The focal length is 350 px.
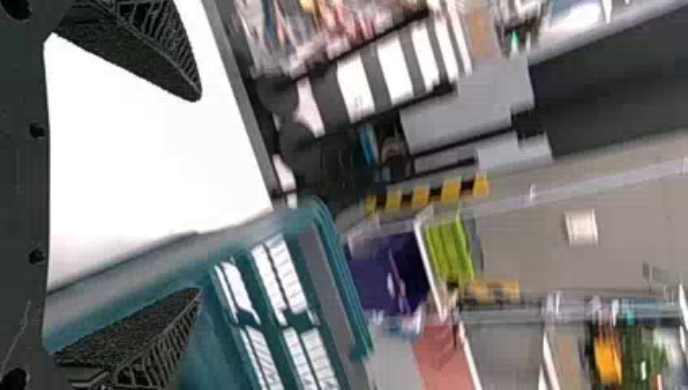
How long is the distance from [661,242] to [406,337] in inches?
63.04

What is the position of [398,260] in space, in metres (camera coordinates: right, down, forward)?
(0.288, 0.357, 1.869)

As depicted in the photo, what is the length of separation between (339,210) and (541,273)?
1177 mm

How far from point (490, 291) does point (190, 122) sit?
1.965 meters

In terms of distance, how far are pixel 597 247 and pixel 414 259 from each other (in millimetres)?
912

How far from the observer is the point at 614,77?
3.104ft

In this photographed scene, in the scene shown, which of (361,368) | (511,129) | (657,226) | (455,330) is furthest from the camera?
(455,330)

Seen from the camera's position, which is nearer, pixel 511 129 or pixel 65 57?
pixel 65 57

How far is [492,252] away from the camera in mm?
2050

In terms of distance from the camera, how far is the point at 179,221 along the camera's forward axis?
0.491 meters

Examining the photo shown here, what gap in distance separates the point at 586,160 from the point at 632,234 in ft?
1.349

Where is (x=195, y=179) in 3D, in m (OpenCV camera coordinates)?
(-0.221, -0.021, 0.522)

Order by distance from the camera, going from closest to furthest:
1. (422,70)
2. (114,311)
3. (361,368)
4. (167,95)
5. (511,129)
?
(114,311), (361,368), (167,95), (511,129), (422,70)

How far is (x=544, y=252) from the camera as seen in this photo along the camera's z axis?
1.887m

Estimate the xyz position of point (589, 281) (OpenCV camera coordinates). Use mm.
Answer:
(1273, 457, 1803)

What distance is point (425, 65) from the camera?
12.971 ft

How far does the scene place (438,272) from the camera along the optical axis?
1.885 meters

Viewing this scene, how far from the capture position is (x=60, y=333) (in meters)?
0.173

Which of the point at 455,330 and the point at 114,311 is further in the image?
the point at 455,330

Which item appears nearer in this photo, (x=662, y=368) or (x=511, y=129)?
(x=511, y=129)

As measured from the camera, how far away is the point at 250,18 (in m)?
1.623

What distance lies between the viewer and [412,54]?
3.697m

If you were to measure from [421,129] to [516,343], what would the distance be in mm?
3807
